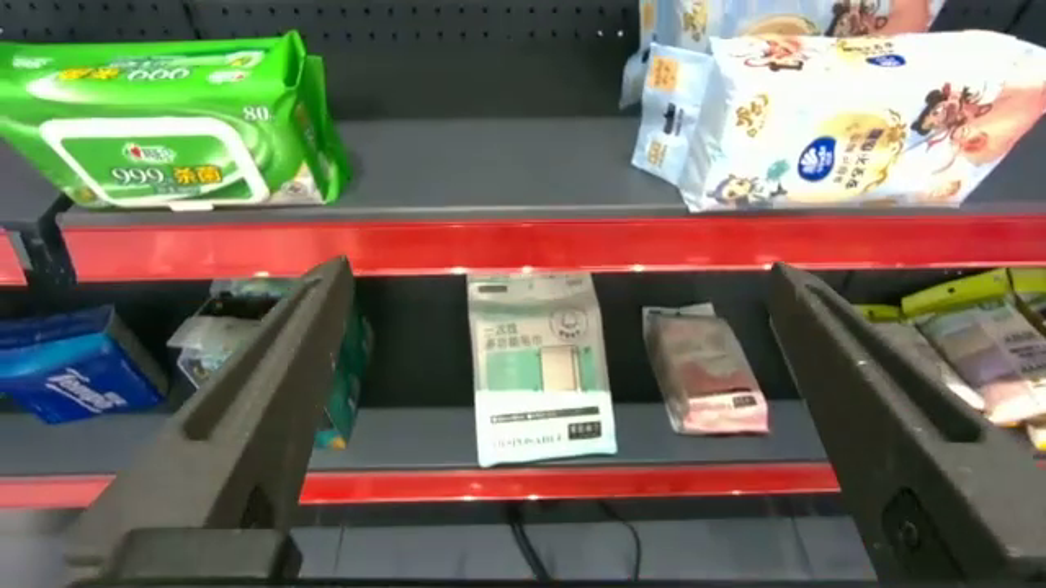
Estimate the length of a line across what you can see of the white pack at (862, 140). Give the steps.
Actual size: about 11.4 cm
Opposite edges: (860, 36), (864, 206)
Size in pixels = sqrt((864 - 860)^2 + (206 - 36)^2) = 170 px
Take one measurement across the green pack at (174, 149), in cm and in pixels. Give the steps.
Actual size: about 10.7 cm
Opposite edges: (171, 42), (176, 210)
Size in pixels = sqrt((176 - 171)^2 + (210 - 42)^2) = 168 px
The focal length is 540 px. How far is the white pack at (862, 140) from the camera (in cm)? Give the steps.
Distance = focal length * actual size / size in pixels = 540 * 11.4 / 170 = 36.2 cm
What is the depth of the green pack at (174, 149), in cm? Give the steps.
Distance = focal length * actual size / size in pixels = 540 * 10.7 / 168 = 34.4 cm
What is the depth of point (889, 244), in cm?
40.3
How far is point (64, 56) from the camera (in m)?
0.33
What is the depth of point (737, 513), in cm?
99.9
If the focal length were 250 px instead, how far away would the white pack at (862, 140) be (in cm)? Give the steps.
Distance = focal length * actual size / size in pixels = 250 * 11.4 / 170 = 16.8 cm
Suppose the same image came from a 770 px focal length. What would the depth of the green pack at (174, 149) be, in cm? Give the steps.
Distance = focal length * actual size / size in pixels = 770 * 10.7 / 168 = 49.0 cm
